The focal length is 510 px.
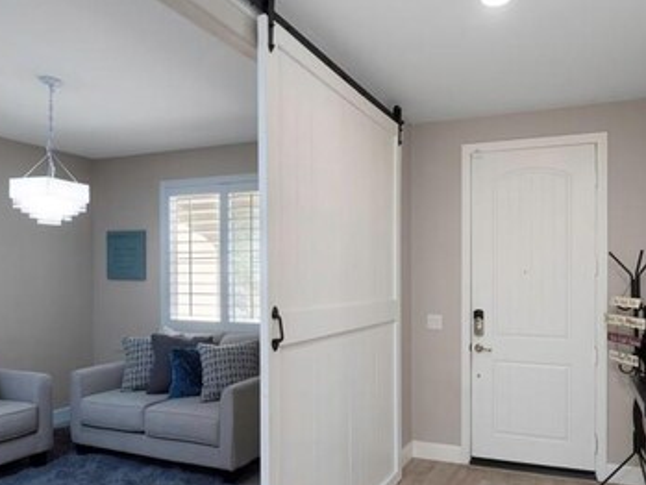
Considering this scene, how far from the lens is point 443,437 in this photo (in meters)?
3.57

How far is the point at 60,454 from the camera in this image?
4.14 m

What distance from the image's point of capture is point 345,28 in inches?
98.8

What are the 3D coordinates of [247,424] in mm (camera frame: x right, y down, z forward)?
(-516, 1279, 3537)

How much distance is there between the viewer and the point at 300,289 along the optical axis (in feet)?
7.44

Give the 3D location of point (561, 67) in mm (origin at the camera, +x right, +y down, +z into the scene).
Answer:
(1319, -951, 2793)

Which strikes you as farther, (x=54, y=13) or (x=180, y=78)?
(x=180, y=78)

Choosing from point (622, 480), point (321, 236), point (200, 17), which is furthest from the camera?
point (622, 480)

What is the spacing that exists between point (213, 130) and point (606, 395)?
3644 mm

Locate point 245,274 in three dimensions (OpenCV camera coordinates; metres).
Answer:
(-0.68, 0.32, 4.76)

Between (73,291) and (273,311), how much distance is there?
4.09 m

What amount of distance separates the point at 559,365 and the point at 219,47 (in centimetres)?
287

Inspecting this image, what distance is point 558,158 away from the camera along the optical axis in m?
3.40

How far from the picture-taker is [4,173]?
16.3 feet

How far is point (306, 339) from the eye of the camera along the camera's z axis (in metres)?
2.26

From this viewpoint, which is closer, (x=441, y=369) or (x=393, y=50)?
(x=393, y=50)

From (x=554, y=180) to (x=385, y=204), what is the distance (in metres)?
1.20

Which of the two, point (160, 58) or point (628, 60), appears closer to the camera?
point (628, 60)

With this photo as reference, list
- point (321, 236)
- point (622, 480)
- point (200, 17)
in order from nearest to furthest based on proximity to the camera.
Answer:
point (200, 17)
point (321, 236)
point (622, 480)

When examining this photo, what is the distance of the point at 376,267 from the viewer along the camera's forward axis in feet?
10.1

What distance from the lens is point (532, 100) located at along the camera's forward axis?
10.8 ft

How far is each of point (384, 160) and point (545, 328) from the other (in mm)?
1582

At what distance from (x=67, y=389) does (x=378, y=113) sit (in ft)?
13.7
